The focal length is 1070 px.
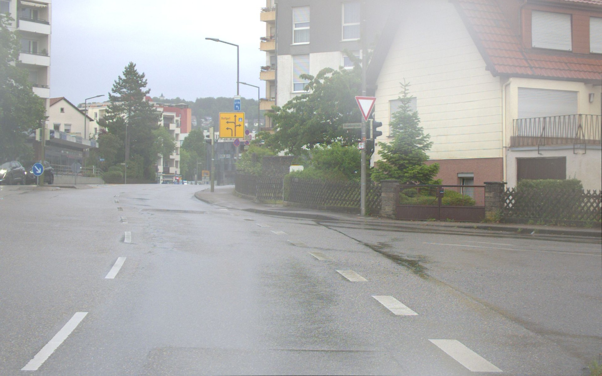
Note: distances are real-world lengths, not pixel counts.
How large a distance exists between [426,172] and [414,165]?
22.9 inches

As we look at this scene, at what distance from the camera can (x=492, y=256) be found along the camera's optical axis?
18.1 metres

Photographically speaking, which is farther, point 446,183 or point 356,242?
point 446,183

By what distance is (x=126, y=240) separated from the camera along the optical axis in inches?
788

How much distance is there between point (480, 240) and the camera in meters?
22.3

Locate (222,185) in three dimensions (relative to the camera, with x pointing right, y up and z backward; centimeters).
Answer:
(-363, -9, -5124)

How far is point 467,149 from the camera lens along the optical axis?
34.6 metres

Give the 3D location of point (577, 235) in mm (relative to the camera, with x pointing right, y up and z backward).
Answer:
(6600, -1203, -25464)

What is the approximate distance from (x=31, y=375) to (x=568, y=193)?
21.8 meters

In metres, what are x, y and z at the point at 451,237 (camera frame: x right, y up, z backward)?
(3.31, -1.14, -23.34)

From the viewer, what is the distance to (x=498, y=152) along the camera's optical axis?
3309 centimetres

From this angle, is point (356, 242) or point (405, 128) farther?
point (405, 128)

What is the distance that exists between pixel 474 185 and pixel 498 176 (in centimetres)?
392

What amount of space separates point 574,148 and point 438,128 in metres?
6.51

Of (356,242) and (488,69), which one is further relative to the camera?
(488,69)

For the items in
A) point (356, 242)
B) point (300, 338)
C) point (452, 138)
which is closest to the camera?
point (300, 338)

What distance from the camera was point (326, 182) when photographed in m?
34.0

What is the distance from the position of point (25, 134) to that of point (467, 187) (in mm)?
49403

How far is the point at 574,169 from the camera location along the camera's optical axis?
3045 cm

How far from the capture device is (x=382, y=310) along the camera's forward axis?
11455 mm

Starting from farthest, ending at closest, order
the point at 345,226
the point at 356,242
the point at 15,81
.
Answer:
the point at 15,81 → the point at 345,226 → the point at 356,242

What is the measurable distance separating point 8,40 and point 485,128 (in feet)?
165

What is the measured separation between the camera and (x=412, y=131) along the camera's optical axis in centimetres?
3213
